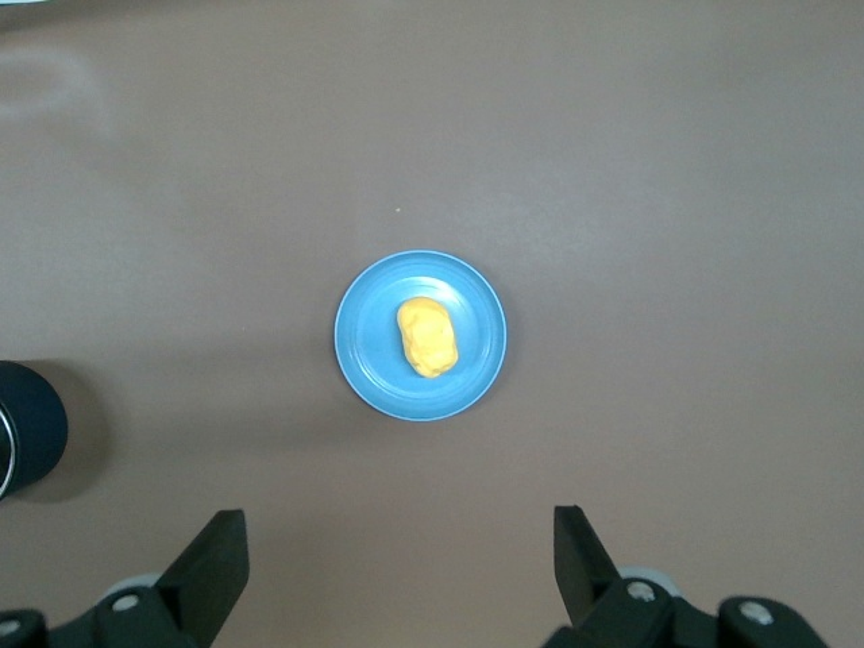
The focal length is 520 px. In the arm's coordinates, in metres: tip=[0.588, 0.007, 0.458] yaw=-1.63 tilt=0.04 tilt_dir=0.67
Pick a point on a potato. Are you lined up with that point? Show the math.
Potato: at (427, 336)
Spot straight below the gripper: (432, 348)
Offset right in the image ~ -0.006 m
Offset up in the image ~ 0.013 m
Image right, in the arm's axes = (cos(yaw), sin(yaw)) = (cos(-1.63), sin(-1.63)) = (-0.059, -0.998)
Image up, in the arm's axes = (-sin(yaw), cos(yaw)) = (0.998, -0.059)
Move = offset right * image right + offset up * image up = -0.006 * (-0.059, -0.998) + 0.013 * (0.998, -0.059) = (0.013, 0.005) m
New position = tip + move = (0.588, 0.007) + (0.013, 0.005) = (0.601, 0.012) m
Distance to move = sqrt(0.013**2 + 0.005**2) = 0.014 m
Lined up (within 0.02 m)? 0.014 < 0.02, so yes
